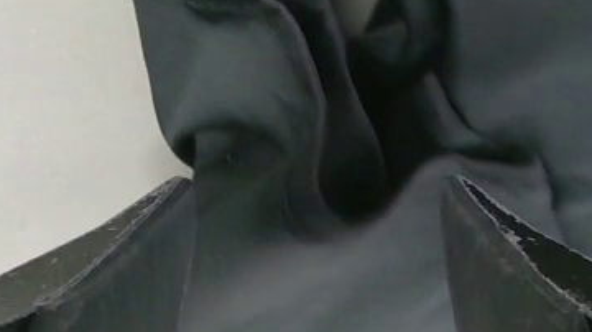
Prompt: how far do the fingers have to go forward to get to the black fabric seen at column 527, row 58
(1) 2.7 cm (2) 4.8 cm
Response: 2

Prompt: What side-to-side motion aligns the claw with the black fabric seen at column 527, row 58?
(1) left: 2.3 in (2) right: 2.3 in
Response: 2

